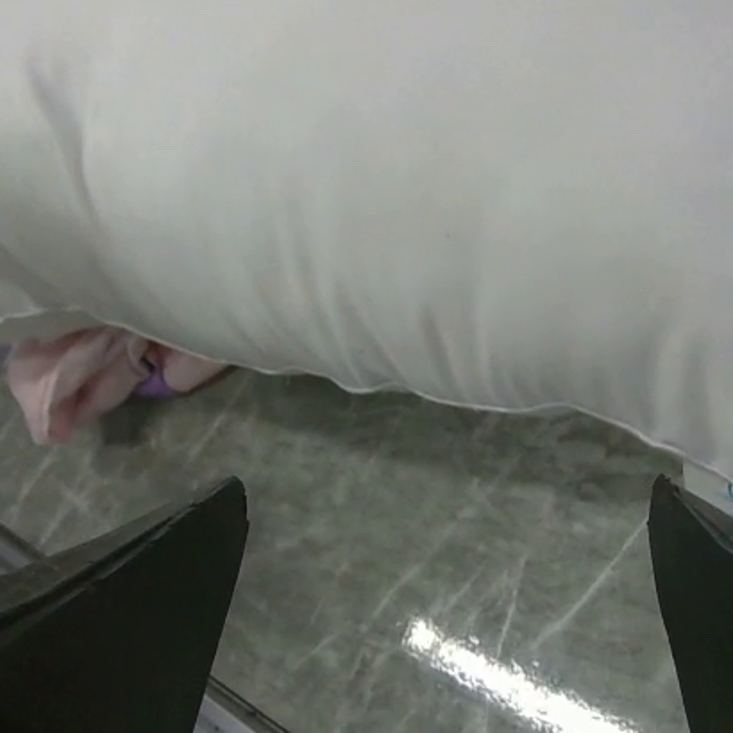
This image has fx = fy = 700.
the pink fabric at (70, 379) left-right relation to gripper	left
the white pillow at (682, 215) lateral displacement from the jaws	right 6.5 cm
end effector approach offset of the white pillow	8.9 cm
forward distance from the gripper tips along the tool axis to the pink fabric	24.6 cm
